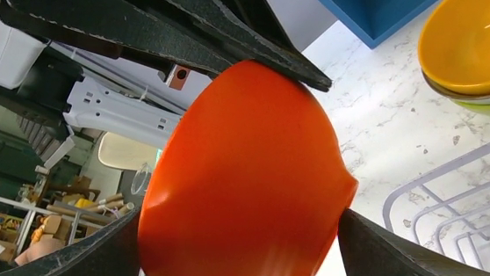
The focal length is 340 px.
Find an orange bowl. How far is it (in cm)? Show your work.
Position in the image: (252, 188)
Endpoints: (163, 151), (334, 237)
Size in pixels = sqrt((334 - 163)^2 + (237 - 151)^2) = 191 px
True size ≈ 6.8 cm
Distance from the camera = focal length * true size / size in pixels = 340 * 6.8 / 191 = 12.1 cm
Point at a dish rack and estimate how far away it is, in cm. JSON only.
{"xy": [467, 207], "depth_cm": 33.4}
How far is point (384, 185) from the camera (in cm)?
41.9
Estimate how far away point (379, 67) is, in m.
0.50
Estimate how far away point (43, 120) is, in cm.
46.8
